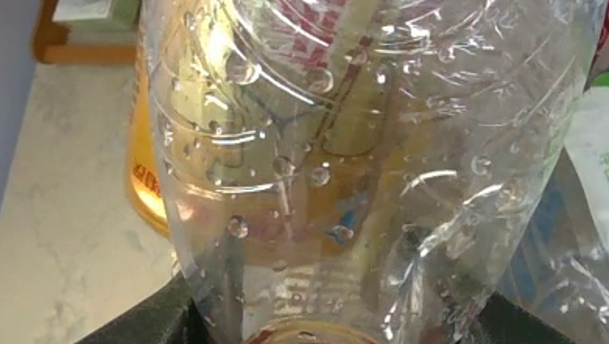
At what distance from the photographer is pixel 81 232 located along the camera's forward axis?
769 millimetres

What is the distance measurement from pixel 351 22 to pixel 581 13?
2.7 centimetres

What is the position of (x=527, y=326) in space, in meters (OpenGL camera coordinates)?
(0.030, -0.021, -0.090)

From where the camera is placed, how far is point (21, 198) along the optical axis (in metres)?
0.863

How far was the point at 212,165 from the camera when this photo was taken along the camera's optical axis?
7.9 cm

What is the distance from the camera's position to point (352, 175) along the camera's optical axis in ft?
0.249

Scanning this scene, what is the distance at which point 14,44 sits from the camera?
0.914 meters

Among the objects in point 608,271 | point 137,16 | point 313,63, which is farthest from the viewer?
point 137,16

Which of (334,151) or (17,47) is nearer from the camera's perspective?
(334,151)

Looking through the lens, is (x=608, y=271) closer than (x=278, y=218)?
No

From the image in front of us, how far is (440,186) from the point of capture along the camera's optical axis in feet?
0.255

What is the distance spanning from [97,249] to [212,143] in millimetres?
707

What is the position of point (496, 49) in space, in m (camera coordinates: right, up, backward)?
(0.021, 0.013, -0.071)

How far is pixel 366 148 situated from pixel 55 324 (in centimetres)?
76.6

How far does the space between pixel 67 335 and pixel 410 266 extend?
73.6cm

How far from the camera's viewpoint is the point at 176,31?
7.7 cm

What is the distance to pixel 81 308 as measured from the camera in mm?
739

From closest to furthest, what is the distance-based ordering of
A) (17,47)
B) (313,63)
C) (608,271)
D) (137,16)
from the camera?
(313,63) → (608,271) → (137,16) → (17,47)

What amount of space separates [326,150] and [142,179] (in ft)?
0.316

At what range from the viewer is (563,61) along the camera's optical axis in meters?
0.075

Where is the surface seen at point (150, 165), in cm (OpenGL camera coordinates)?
(-3.5, 0.1, -15.7)

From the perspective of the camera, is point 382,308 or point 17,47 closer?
point 382,308
